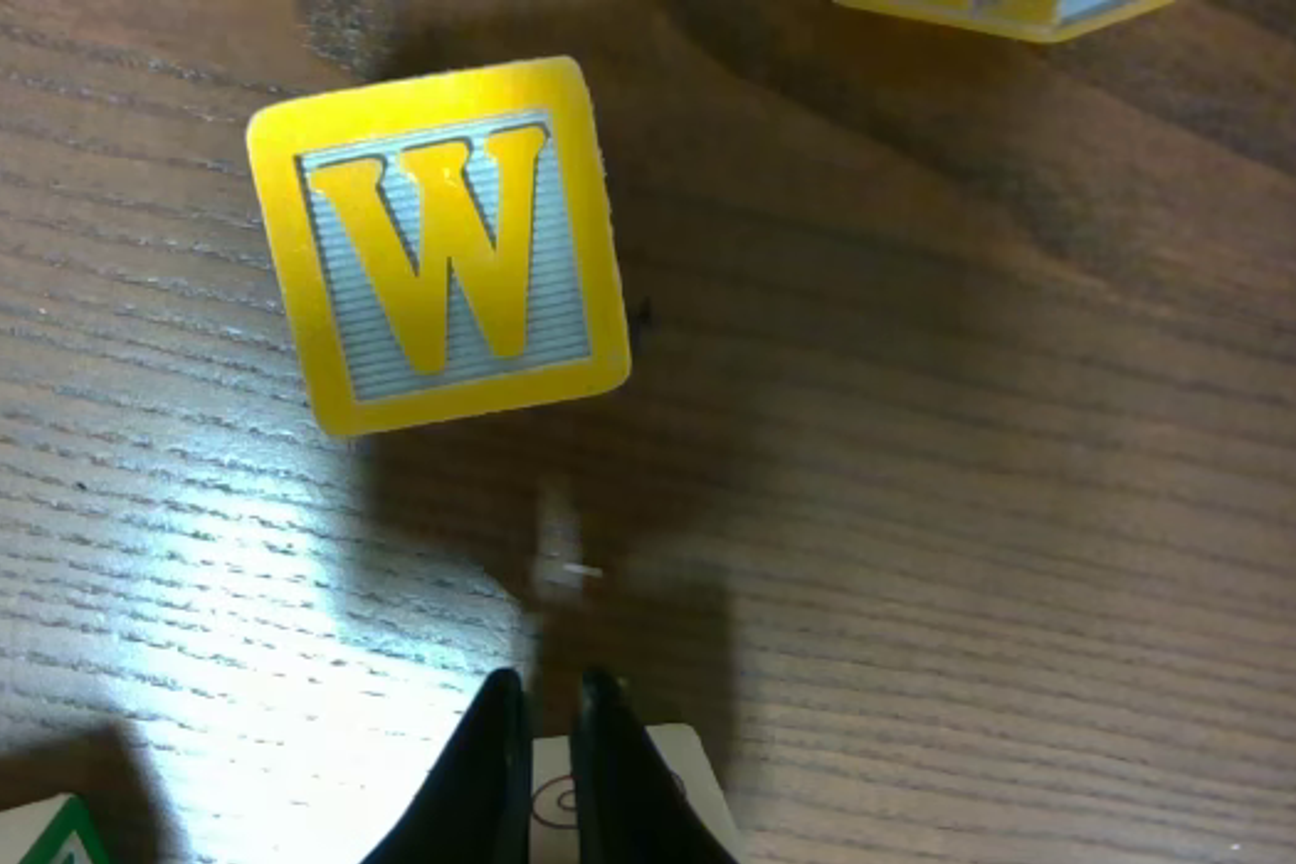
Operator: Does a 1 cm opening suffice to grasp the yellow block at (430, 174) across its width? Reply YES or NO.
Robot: NO
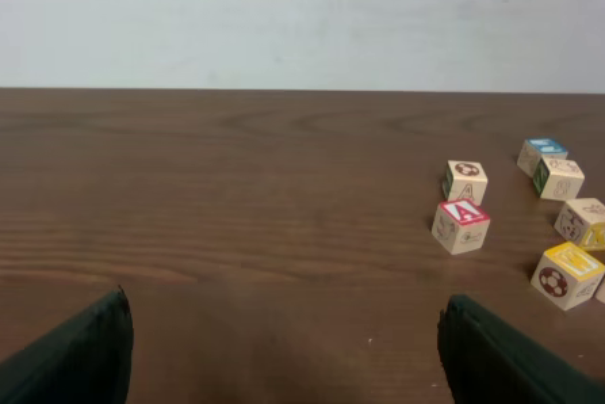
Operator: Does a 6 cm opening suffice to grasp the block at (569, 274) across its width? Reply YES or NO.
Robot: YES
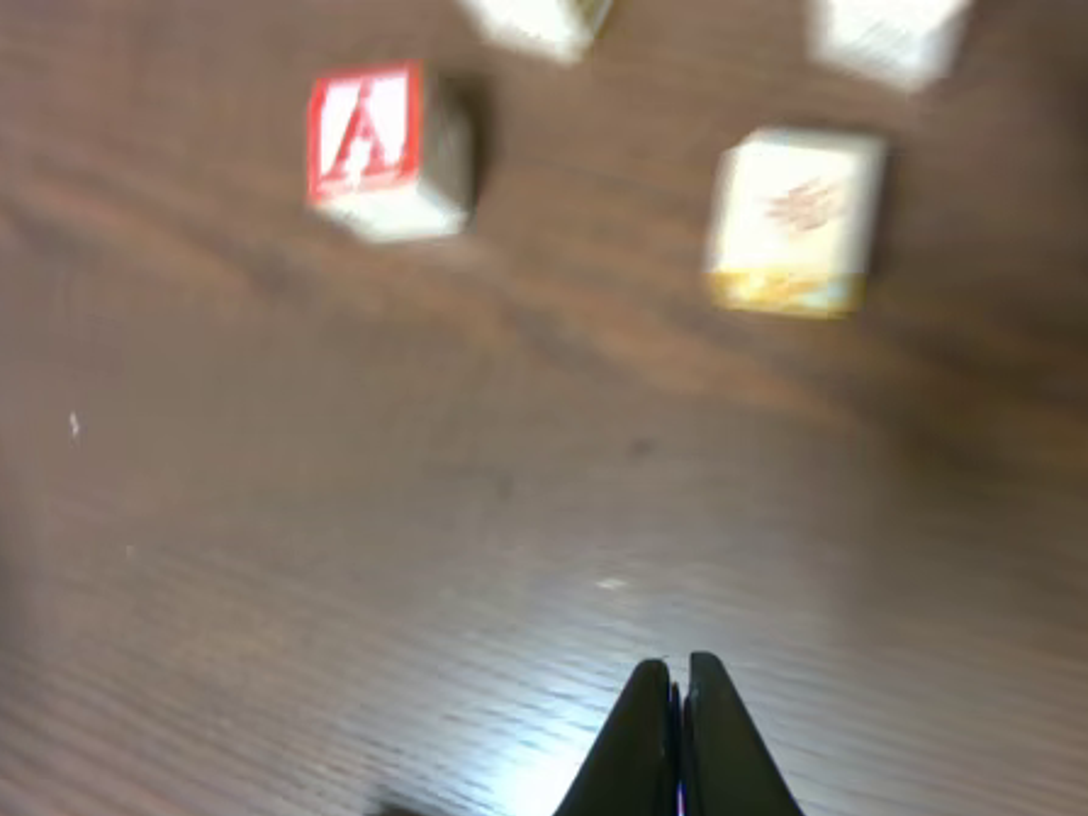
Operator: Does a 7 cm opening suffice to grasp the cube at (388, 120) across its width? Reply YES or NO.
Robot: YES
